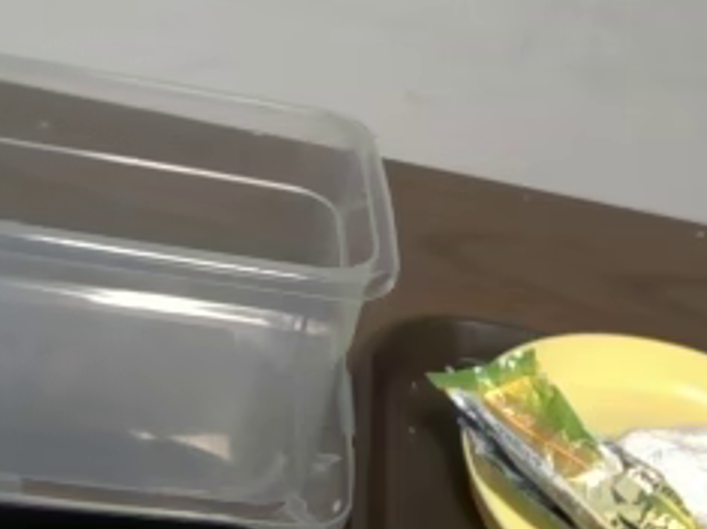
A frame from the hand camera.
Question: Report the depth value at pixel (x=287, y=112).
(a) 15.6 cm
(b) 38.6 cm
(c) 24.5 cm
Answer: (b) 38.6 cm

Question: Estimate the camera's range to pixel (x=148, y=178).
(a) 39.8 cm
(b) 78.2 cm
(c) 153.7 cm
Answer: (a) 39.8 cm

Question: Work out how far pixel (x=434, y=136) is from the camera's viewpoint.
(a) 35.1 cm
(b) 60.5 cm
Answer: (b) 60.5 cm

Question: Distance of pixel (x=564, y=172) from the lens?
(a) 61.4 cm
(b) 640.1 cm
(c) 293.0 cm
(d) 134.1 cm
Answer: (a) 61.4 cm

